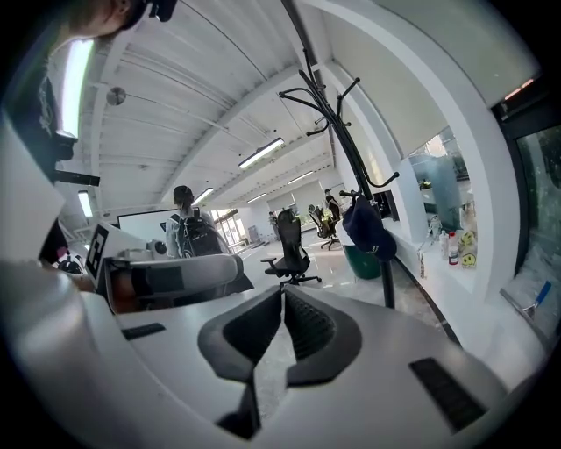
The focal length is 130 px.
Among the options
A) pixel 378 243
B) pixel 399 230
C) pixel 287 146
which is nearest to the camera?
pixel 378 243

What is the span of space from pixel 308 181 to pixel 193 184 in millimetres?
3569

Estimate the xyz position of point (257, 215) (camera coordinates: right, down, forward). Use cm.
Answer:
(-87.1, -24.8, 472.8)

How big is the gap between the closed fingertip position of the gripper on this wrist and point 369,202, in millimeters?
516

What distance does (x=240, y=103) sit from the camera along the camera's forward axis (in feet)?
5.038

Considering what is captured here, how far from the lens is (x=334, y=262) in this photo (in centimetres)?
222.3

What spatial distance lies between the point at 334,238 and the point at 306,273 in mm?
1341

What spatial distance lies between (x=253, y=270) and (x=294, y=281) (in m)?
1.341

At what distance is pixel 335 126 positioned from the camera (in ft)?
1.552

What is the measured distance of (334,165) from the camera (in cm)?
388.7

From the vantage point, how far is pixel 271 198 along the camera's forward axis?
15.025ft

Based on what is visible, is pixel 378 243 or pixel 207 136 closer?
pixel 378 243

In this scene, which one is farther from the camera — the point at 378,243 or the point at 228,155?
the point at 228,155

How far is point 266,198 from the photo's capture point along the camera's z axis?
457.7 cm

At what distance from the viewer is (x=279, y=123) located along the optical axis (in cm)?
238.5

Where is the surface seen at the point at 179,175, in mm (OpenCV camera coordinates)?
(-2233, -1014, 2393)

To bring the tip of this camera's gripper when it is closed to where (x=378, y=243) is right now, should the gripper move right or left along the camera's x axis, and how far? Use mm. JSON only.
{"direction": "right", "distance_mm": 363}

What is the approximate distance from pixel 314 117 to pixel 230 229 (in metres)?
4.062

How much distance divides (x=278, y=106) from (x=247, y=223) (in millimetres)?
3740

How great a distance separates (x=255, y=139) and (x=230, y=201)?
2.459m

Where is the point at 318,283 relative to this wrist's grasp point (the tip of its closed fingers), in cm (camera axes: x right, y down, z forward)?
(54.5, 83.7, 167.0)

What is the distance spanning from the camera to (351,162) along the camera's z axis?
48.5 centimetres

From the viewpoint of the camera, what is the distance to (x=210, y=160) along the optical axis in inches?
107.95

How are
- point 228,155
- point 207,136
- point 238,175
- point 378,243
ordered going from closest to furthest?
point 378,243
point 207,136
point 228,155
point 238,175

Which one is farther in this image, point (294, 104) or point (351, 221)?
point (294, 104)

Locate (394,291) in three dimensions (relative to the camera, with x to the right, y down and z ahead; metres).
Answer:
(1.166, 0.714, 1.020)

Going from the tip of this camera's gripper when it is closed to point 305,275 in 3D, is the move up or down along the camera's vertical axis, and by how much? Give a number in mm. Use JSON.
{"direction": "down", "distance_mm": 863}
